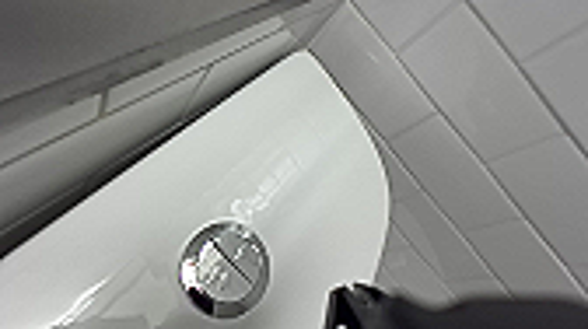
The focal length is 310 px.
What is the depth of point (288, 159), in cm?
26.7
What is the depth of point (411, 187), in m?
0.413
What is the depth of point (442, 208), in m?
0.403
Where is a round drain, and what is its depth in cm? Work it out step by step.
Pixel: (225, 260)
Edges: (194, 239), (258, 304)
Apparent span = sqrt((258 - 194)^2 + (304 - 239)^2) = 91 px
True span ≈ 6.0 cm
Depth = focal length * true span / apparent span = 310 * 6.0 / 91 = 20.4 cm
